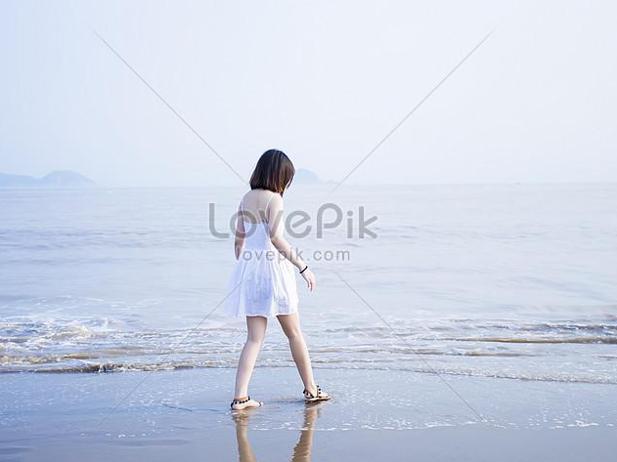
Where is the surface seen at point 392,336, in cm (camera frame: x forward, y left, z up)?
(592, -93, -117)

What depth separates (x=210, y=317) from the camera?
268 inches

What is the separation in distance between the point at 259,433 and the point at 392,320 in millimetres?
3815

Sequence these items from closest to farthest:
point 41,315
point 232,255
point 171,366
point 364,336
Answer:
point 171,366
point 364,336
point 41,315
point 232,255

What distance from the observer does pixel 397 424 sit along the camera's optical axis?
3300 mm

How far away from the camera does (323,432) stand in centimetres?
315

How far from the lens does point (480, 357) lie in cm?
500

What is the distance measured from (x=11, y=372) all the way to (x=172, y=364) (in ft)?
4.34

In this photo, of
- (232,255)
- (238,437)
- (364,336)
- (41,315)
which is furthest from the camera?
(232,255)

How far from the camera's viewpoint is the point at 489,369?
452cm

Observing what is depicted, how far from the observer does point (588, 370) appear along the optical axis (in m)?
4.53

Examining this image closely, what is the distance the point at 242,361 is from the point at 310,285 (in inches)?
27.3

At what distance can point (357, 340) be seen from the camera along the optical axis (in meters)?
5.73

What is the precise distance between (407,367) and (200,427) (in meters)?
2.03

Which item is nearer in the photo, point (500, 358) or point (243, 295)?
point (243, 295)

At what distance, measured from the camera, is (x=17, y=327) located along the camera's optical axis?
6.16 m

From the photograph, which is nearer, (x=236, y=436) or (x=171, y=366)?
(x=236, y=436)

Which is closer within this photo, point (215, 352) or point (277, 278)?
point (277, 278)

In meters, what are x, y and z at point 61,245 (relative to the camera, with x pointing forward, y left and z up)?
(15.21, 7.16, -0.43)

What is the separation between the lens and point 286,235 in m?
17.8

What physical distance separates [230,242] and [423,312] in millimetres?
9761

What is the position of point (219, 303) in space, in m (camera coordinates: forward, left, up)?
(7.80, 1.31, -1.06)

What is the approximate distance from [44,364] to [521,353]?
441cm
